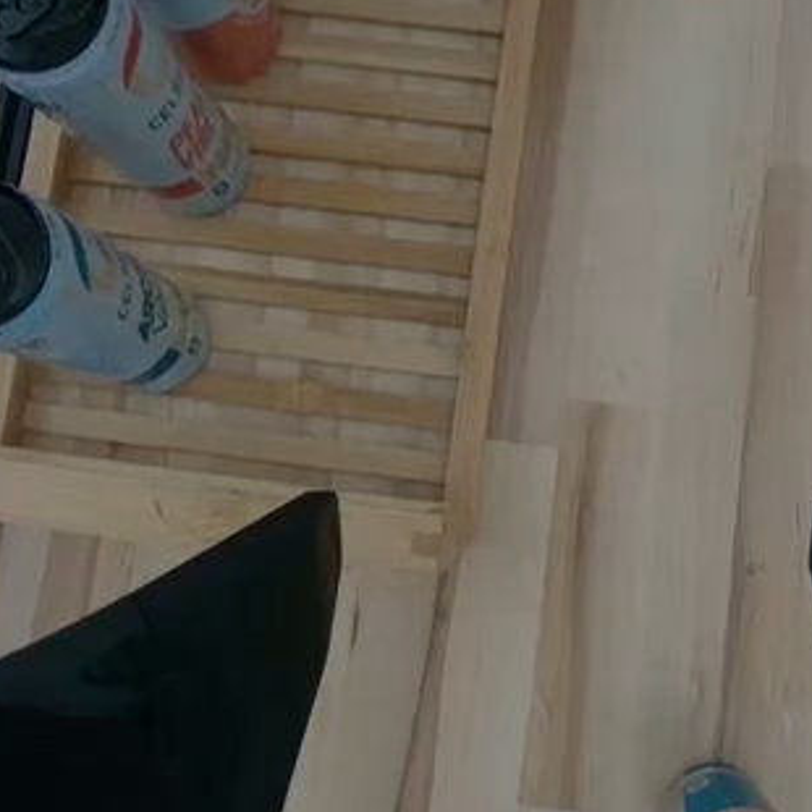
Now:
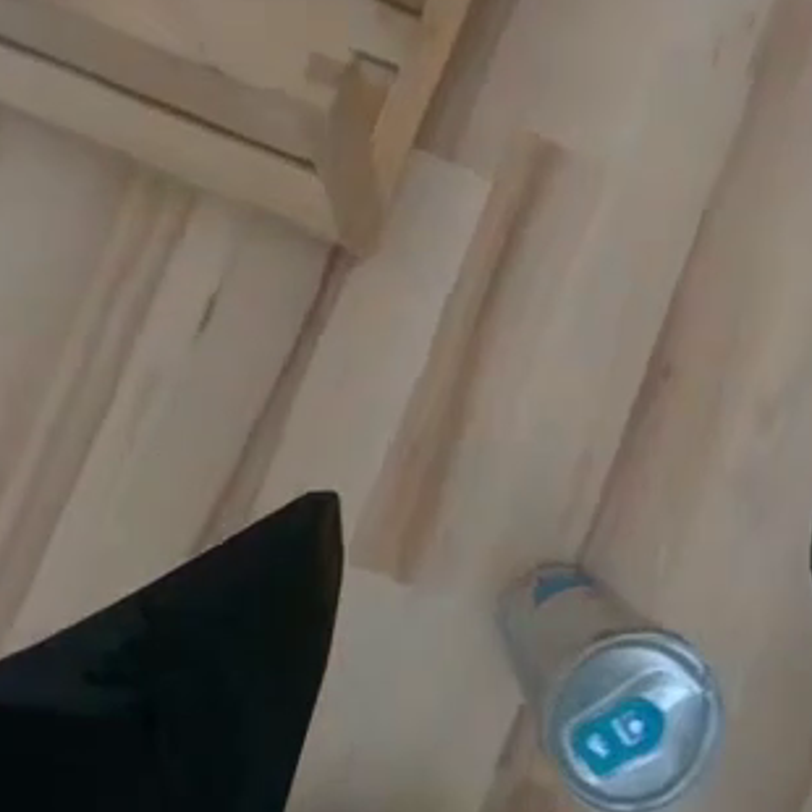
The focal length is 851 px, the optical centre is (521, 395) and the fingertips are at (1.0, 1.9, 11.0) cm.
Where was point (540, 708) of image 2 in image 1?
out of view
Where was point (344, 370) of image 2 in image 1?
[475, 652]
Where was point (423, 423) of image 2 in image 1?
[552, 680]
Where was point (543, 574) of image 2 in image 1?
[689, 783]
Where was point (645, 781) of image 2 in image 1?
out of view
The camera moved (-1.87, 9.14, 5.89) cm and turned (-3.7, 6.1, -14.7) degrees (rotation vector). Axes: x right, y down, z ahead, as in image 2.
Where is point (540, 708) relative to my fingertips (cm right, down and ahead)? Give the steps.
In image 1: out of view, so can't triangulate
Estimated depth: about 23.8 cm
Right of the camera = (x - centre x) * depth / focal length = (540 - 521) * 23.8 / 851 = 0.5 cm
Down from the camera = (y - centre y) * depth / focal length = (708 - 395) * 23.8 / 851 = 8.8 cm
Offset = (right, down, depth) - fingertips = (0.5, 8.8, 23.8) - (1.0, 1.9, 11.0) = (-0.5, 6.9, 12.8) cm
If I closed now, would that point be between the fingertips? no
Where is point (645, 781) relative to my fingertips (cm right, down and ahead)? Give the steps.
In image 1: out of view, so can't triangulate
Estimated depth: about 22.7 cm
Right of the camera = (x - centre x) * depth / focal length = (645 - 521) * 22.7 / 851 = 3.3 cm
Down from the camera = (y - centre y) * depth / focal length = (781 - 395) * 22.7 / 851 = 10.3 cm
Offset = (right, down, depth) - fingertips = (3.3, 10.3, 22.7) - (1.0, 1.9, 11.0) = (2.3, 8.4, 11.7) cm
If I closed now, would that point be between the fingertips? no
